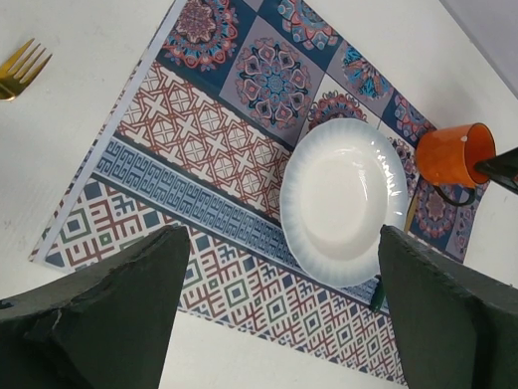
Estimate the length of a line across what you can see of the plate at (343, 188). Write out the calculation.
Actual size ≈ 20.4 cm
Edges: (304, 270), (379, 132)
Size in the image = √((379 - 304)² + (270 - 132)²) = 157 px
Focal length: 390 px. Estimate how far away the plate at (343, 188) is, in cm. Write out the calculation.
Distance from the camera = focal length × actual size / size in the image = 390 × 20.4 / 157 = 50.7 cm
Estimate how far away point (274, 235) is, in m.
0.472
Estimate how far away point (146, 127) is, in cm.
39.0
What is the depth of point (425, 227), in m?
0.625
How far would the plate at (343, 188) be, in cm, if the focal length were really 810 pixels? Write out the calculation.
Distance from the camera = focal length × actual size / size in the image = 810 × 20.4 / 157 = 105.2 cm
